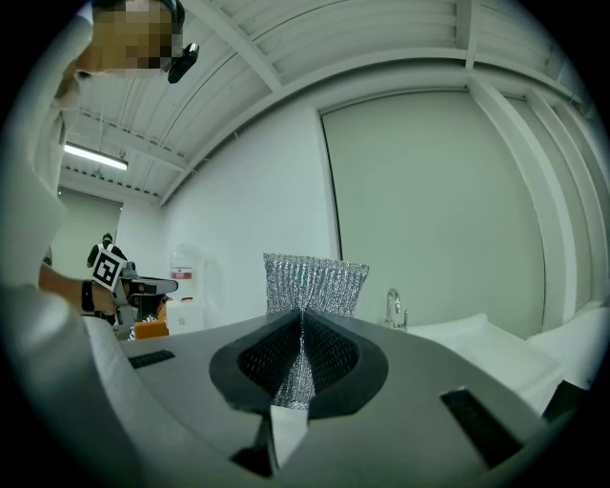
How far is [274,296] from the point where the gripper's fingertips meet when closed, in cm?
2.7

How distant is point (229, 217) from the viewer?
1.206 m

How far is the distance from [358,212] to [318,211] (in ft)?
0.827

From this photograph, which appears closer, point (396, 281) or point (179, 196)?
point (396, 281)

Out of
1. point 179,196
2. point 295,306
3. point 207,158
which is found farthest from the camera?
point 179,196

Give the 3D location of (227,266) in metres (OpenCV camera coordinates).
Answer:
(-0.656, 0.207, 1.121)

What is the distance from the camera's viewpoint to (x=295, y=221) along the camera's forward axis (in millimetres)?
862

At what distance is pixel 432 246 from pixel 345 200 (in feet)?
1.879

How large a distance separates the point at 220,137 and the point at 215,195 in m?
0.766

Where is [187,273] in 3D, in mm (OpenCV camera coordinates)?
(-1040, 276, 1050)

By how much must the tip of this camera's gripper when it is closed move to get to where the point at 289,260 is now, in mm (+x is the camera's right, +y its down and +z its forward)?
(-7, -36, 20)

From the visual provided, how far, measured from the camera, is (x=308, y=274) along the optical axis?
0.122m

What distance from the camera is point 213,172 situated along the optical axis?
1557 millimetres

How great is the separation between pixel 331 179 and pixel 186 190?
8.404 ft

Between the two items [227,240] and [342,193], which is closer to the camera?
[342,193]

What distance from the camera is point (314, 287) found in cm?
11.9

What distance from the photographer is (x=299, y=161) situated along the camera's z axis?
0.921 metres

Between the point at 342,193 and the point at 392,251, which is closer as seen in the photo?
the point at 392,251

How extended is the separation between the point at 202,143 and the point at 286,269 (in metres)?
2.497

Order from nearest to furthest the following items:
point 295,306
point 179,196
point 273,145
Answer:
point 295,306, point 273,145, point 179,196

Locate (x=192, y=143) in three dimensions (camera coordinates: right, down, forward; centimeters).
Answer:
(-163.3, -142.5, 151.5)

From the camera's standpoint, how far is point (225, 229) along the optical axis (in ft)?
3.964

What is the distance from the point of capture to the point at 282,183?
0.961 meters

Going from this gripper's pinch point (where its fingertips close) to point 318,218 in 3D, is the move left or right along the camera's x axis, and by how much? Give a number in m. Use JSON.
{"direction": "right", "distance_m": 0.083}

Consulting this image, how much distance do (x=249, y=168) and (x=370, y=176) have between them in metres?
1.029

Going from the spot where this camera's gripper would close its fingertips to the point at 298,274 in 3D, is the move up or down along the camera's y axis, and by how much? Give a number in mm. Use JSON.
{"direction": "up", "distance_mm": 25}

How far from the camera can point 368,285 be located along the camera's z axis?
0.746 m
